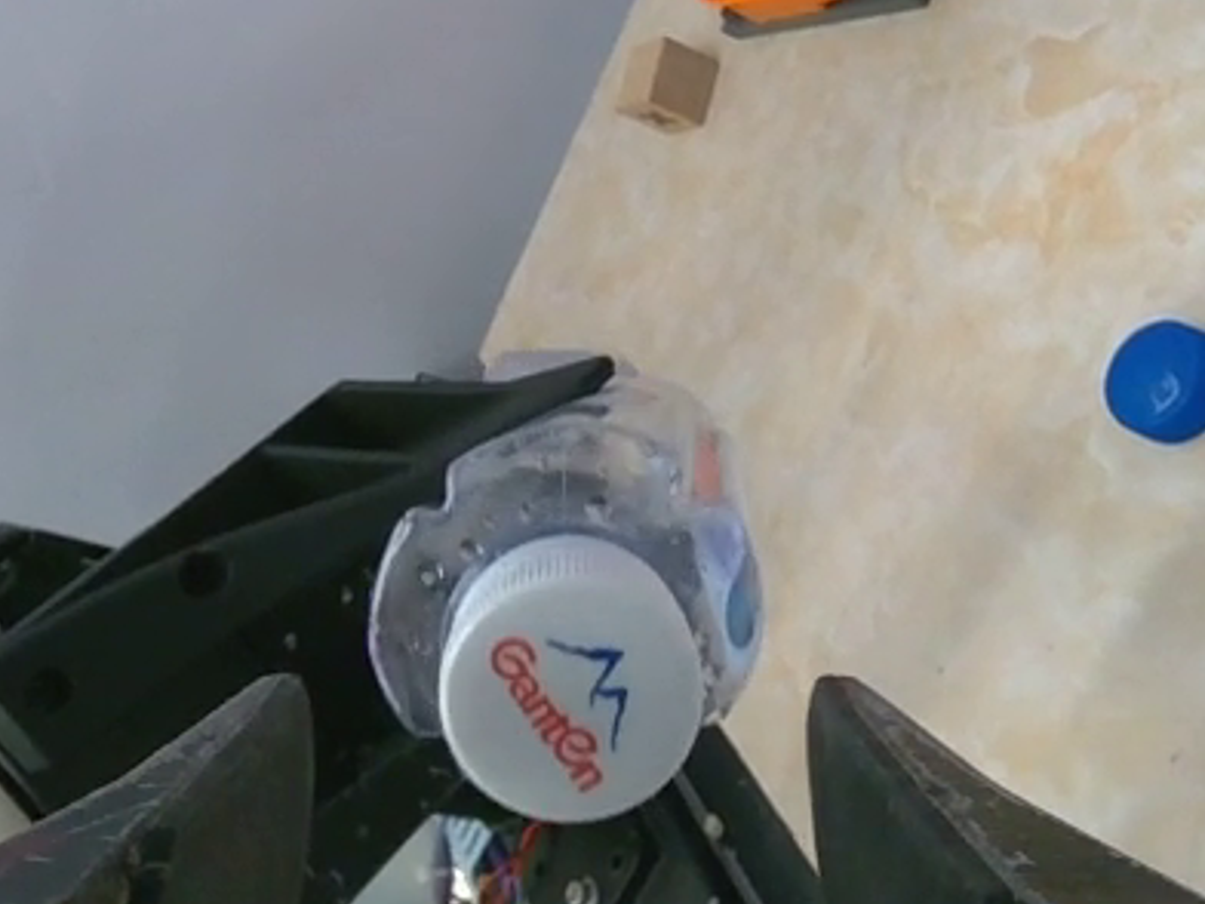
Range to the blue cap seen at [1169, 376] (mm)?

331 millimetres, roughly.

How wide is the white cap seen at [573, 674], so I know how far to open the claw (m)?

Looks like 0.03 metres.

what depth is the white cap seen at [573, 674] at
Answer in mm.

The white cap seen at [573, 674] sits about 158 millimetres away.

